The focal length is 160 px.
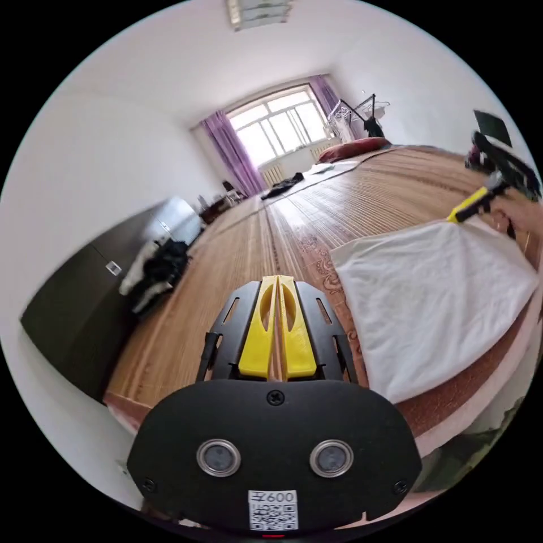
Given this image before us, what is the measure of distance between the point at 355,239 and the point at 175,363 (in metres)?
0.67

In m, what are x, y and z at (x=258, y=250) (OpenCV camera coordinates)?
(-0.068, -0.116, 0.691)

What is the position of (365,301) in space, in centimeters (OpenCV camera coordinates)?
(17.4, 4.6, 27.4)

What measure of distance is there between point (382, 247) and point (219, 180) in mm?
5249

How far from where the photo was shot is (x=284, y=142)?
3.89 m

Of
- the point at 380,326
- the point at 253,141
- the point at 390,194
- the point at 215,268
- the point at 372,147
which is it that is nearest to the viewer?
the point at 380,326

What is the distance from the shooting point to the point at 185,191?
8.311 ft

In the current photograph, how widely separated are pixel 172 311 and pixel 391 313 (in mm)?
834

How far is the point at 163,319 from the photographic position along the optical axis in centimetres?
66.0

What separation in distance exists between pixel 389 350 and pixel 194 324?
55.5cm

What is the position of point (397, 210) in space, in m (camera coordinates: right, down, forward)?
(0.428, -0.229, 0.428)

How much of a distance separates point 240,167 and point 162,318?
4831 mm

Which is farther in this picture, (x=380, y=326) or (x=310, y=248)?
(x=310, y=248)

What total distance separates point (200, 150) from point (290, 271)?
5.34 metres

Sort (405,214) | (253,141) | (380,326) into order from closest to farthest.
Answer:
(380,326) → (405,214) → (253,141)

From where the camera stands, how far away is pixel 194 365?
1.186 feet

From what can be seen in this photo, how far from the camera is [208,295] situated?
608mm

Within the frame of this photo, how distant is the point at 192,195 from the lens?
270.4 centimetres

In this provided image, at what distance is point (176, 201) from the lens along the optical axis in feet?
6.82

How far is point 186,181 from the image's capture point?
104.67 inches

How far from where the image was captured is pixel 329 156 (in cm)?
151.4

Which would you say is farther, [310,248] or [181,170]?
[181,170]
